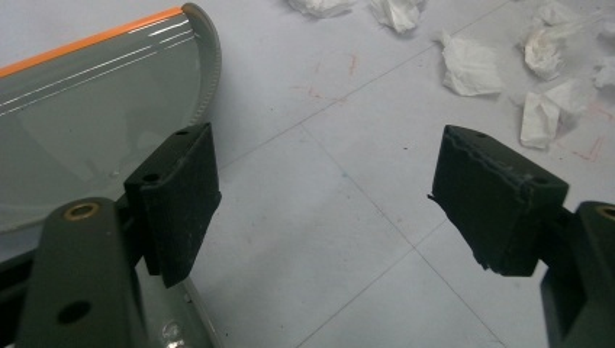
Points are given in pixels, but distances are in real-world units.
(1) Give an estimate of the distance between the spot at pixel [51, 208] and the spot at pixel [427, 138]. Round it.
Solution: Best guess: 8 inches.
(2) How much more remote from the camera is the spot at pixel [190, 97] than the spot at pixel [432, 273]? Round it.
Solution: by 2 inches
(3) Judging from the image, how far is the spot at pixel [190, 97] from the spot at pixel [564, 50]? Round it.
Solution: My estimate is 10 inches.
(4) What distance separates the spot at pixel [116, 61] from the camera? Round it.
Solution: Looks like 8 inches.
(5) The spot at pixel [564, 50]: more than 4.6 inches from the lens or not?
Solution: Yes
